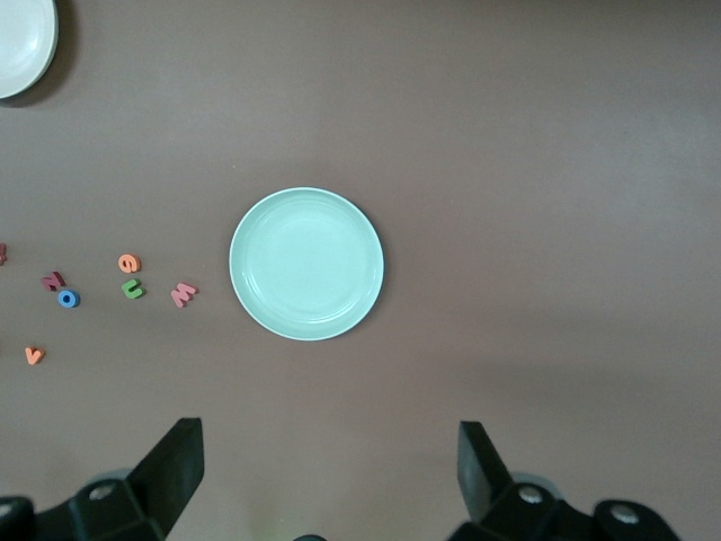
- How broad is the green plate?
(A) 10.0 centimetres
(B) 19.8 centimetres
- B
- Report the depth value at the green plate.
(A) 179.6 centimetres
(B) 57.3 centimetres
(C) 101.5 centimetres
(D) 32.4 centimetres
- B
